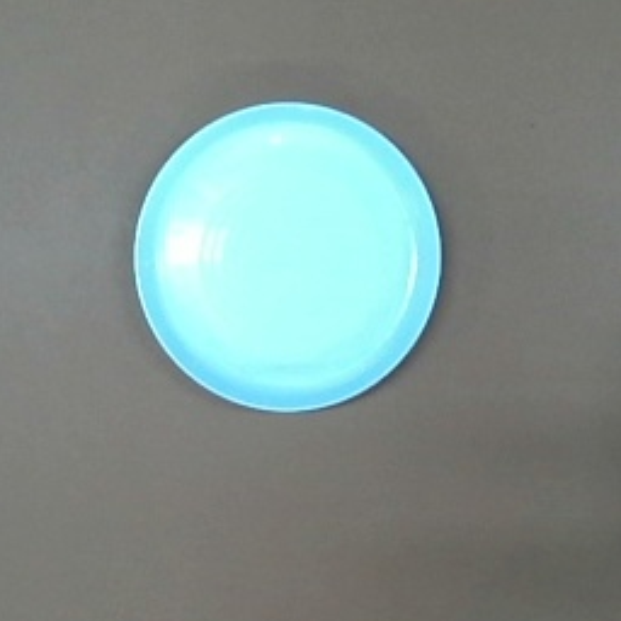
How about the light blue plate, does it exceed 100mm across? yes
what is distance of the light blue plate to the camera
In mm, please. 582mm
